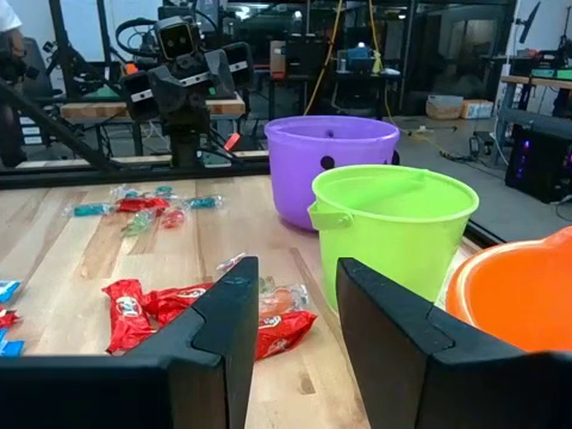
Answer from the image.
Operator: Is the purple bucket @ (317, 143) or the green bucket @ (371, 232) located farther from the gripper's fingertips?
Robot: the purple bucket
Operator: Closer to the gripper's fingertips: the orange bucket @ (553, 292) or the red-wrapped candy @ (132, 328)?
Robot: the orange bucket
